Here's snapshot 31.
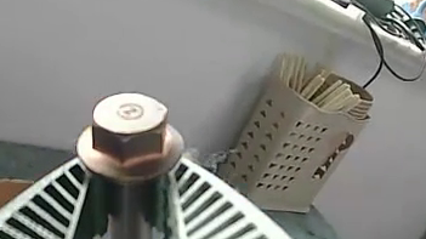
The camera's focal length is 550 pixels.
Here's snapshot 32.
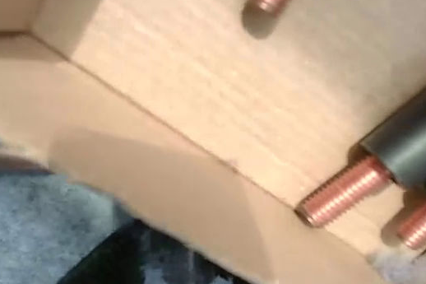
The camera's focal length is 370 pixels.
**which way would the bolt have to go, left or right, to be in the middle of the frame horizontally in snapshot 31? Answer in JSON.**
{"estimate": "right"}

